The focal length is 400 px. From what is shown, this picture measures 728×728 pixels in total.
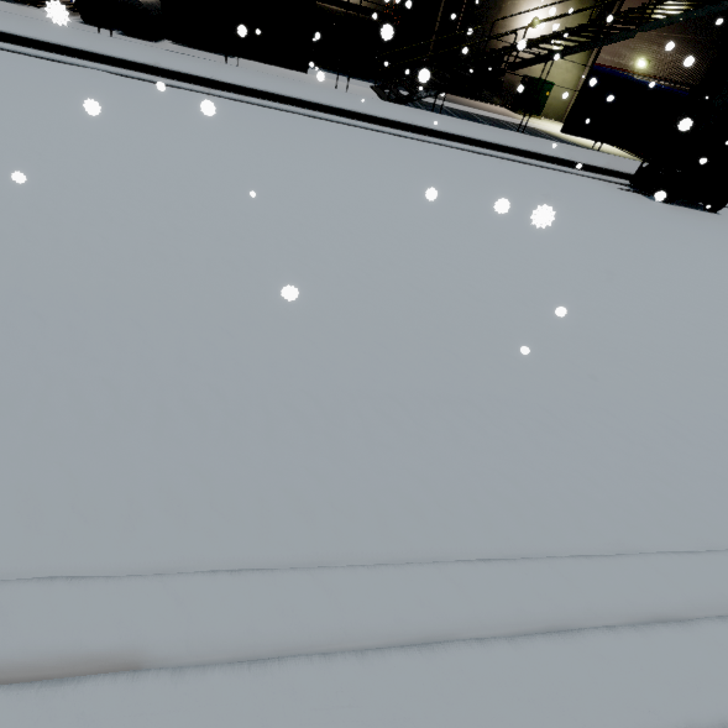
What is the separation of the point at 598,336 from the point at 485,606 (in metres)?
3.54

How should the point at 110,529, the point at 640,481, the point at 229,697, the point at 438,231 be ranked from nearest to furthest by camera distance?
the point at 229,697, the point at 110,529, the point at 640,481, the point at 438,231

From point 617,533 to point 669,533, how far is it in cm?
40

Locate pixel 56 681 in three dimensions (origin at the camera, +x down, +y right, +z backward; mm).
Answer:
(1028, -997, -1244)

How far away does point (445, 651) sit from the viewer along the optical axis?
60.0 inches

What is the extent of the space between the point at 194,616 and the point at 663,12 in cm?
1951

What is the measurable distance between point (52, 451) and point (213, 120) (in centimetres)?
765

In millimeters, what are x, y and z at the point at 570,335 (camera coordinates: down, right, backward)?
(-303, 2216, -4295)

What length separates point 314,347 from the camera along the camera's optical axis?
3.20 m

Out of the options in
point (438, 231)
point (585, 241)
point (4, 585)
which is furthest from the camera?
point (585, 241)

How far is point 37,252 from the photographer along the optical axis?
11.0 ft

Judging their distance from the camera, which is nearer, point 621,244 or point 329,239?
point 329,239

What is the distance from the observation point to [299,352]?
311cm

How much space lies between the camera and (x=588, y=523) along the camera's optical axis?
2.50 metres

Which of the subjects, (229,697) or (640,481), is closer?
(229,697)

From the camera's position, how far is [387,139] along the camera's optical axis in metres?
9.73

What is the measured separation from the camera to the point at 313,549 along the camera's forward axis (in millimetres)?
2006

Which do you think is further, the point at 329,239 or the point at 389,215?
the point at 389,215

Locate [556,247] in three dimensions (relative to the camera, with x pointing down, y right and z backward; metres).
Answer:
(-1.84, 3.06, -6.38)

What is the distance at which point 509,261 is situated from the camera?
18.0ft

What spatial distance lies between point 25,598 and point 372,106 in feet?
41.5

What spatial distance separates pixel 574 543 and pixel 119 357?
3149 millimetres

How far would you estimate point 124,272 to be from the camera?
3401mm
